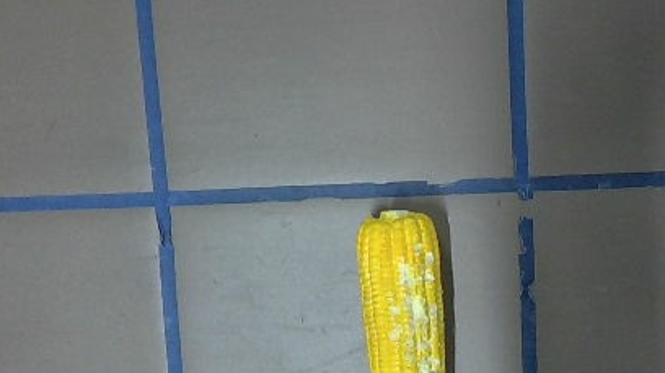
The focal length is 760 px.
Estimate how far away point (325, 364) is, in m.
0.516
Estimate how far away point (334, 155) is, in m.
0.499
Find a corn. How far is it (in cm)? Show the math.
Position in the image: (400, 285)
Edge pixels: (368, 353), (443, 348)
Size in the image = √((443 - 368)² + (353 - 348)²) = 75 px
Physical size ≈ 4.7 cm
Distance from the camera = focal length · physical size / size in the image = 760 · 4.7 / 75 = 47.6 cm
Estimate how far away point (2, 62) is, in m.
0.497
